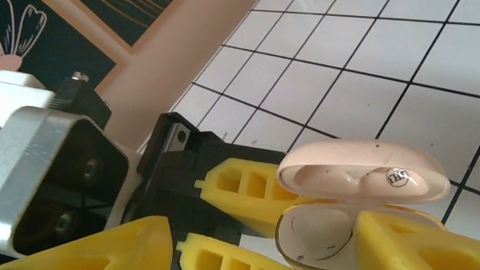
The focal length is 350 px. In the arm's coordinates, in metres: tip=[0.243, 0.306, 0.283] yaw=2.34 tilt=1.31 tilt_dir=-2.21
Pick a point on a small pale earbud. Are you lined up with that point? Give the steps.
Small pale earbud: at (323, 230)
Going straight down, the gripper lands at: (305, 266)
Error right in the image ~ 0.008 m
Error up in the image ~ 0.009 m
Image right, in the arm's axes = (cos(yaw), sin(yaw)) = (cos(2.34), sin(2.34)) = (-0.696, 0.718)
Image up, in the arm's axes = (-sin(yaw), cos(yaw)) = (-0.718, -0.696)
Move = error right * image right + error up * image up = 0.008 * (-0.696, 0.718) + 0.009 * (-0.718, -0.696) = (-0.012, -0.001) m
Target = tip + move = (0.243, 0.306) + (-0.012, -0.001) = (0.231, 0.305) m
Length of the move = sqrt((-0.012)**2 + (-0.001)**2) = 0.012 m
Lined up (within 0.02 m)? 0.012 < 0.02, so yes
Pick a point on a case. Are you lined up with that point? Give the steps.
Case: at (357, 175)
Going straight down, the gripper lands at: (305, 266)
Error right in the image ~ 0.024 m
Error up in the image ~ 0.023 m
Image right, in the arm's axes = (cos(yaw), sin(yaw)) = (cos(2.34), sin(2.34)) = (-0.696, 0.718)
Image up, in the arm's axes = (-sin(yaw), cos(yaw)) = (-0.718, -0.696)
Move = error right * image right + error up * image up = 0.024 * (-0.696, 0.718) + 0.023 * (-0.718, -0.696) = (-0.033, 0.001) m
Target = tip + move = (0.243, 0.306) + (-0.033, 0.001) = (0.210, 0.307) m
Length of the move = sqrt((-0.033)**2 + 0.001**2) = 0.033 m
Lined up (within 0.02 m)? 0.033 >= 0.02, so no
